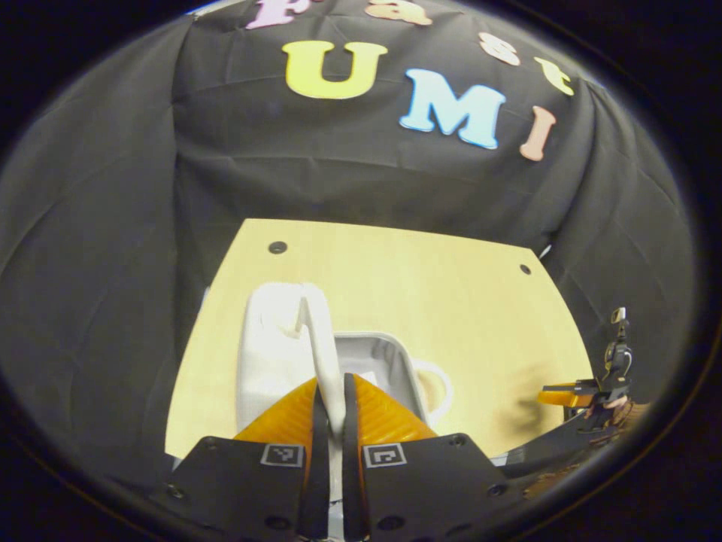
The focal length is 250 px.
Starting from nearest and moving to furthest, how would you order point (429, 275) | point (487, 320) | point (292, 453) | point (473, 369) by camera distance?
1. point (292, 453)
2. point (473, 369)
3. point (487, 320)
4. point (429, 275)

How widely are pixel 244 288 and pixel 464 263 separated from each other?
0.676m

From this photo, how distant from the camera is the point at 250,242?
2.292 ft

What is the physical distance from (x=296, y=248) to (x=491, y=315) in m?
0.609

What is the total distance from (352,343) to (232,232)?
968mm

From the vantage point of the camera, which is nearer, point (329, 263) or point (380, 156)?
point (329, 263)

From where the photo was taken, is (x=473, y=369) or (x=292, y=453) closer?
(x=292, y=453)

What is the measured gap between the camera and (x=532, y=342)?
52.9 centimetres

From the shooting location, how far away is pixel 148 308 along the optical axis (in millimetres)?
703

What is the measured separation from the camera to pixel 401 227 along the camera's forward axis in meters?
1.042

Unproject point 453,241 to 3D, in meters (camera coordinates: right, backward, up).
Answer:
(0.350, -0.850, 0.126)

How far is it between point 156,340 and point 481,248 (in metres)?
1.438

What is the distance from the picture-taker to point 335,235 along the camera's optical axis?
2.533 feet

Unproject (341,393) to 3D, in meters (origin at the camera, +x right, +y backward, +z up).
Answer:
(-0.008, -0.104, -0.068)

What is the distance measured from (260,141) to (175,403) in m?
0.983

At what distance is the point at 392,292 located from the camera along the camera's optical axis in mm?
615

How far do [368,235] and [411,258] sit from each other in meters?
0.172

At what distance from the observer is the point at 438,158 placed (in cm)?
81.2

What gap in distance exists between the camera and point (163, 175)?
694 millimetres

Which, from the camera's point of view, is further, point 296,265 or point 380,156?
point 380,156

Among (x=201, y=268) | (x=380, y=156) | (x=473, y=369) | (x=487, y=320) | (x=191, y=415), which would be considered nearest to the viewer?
(x=191, y=415)

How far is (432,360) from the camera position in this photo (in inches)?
18.72

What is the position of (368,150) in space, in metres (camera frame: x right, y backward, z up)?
(0.038, -0.811, 0.517)
